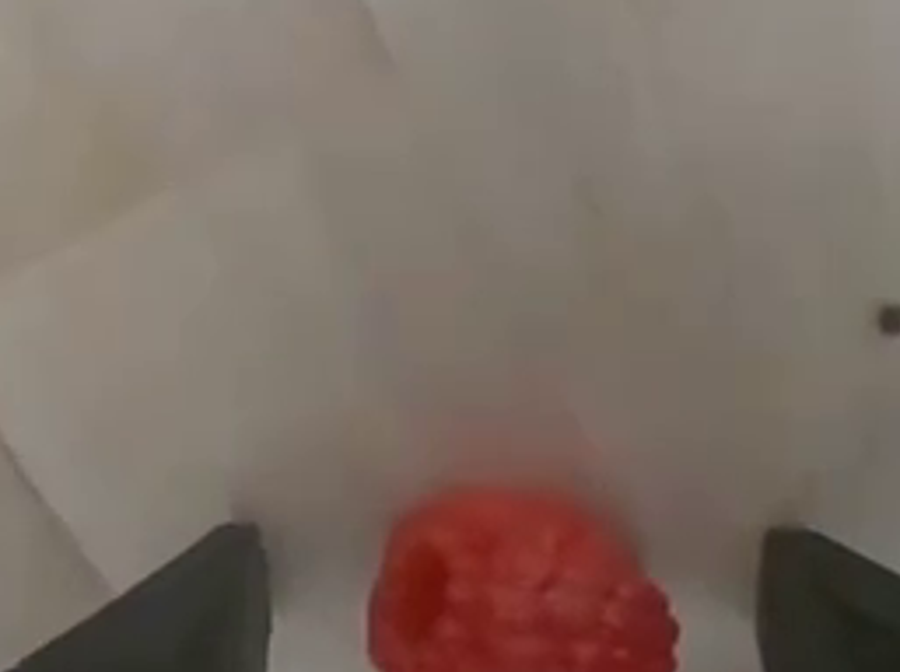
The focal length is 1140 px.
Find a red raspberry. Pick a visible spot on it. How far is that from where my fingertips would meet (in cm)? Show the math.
Where the fingertips would meet: pixel (512, 620), depth ~ 10.9 cm
Red raspberry: pixel (523, 624), depth ~ 7.8 cm
Forward = object depth - fingertip depth = 7.8 - 10.9 = -3.1 cm
Right of the fingertips ~ -0.2 cm
Down from the fingertips ~ -0.5 cm
Total distance = sqrt(forward**2 + right**2 + down**2) = sqrt((-3.1)**2 + (-0.2)**2 + (-0.5)**2) = 3.1 cm
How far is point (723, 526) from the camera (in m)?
0.086
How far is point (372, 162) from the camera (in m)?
0.076
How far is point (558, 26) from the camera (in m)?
0.072
